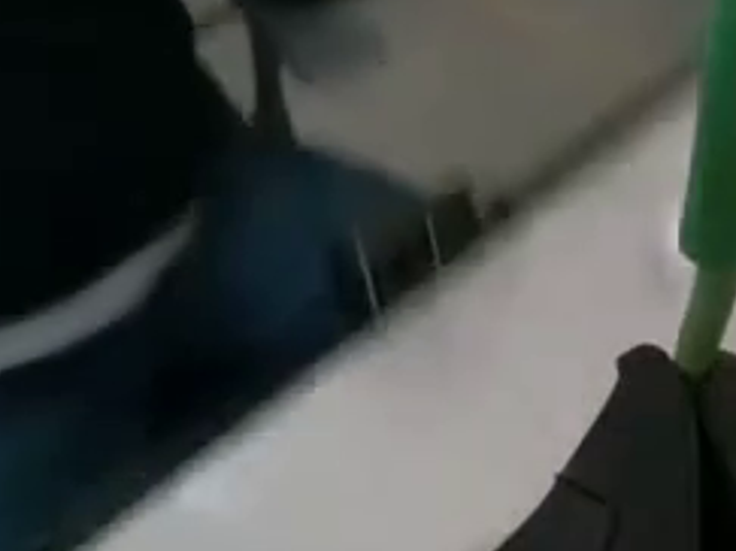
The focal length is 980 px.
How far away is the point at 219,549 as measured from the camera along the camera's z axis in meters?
0.423

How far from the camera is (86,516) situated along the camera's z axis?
17.41 inches

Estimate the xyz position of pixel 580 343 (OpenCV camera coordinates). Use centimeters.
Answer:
(10.4, 3.4, 46.9)

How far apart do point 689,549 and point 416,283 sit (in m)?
0.421

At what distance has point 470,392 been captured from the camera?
459 millimetres

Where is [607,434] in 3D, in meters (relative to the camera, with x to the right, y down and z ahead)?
(0.020, 0.013, 0.081)

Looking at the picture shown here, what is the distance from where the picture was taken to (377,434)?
45.1 centimetres

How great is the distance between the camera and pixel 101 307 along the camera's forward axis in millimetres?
669

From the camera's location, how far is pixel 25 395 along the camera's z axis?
2.240 ft

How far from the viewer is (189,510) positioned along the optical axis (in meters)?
0.439

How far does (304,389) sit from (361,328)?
1.59 inches

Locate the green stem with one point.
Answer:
(698, 304)

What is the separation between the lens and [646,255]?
50.5 cm
